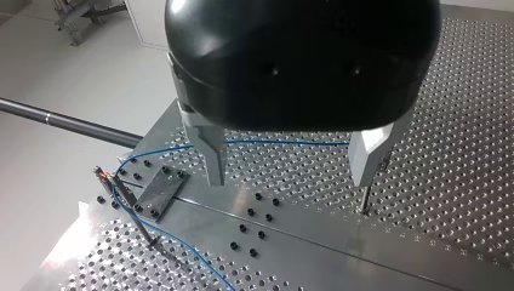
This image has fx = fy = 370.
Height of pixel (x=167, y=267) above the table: 0.000 metres
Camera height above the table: 0.488 metres
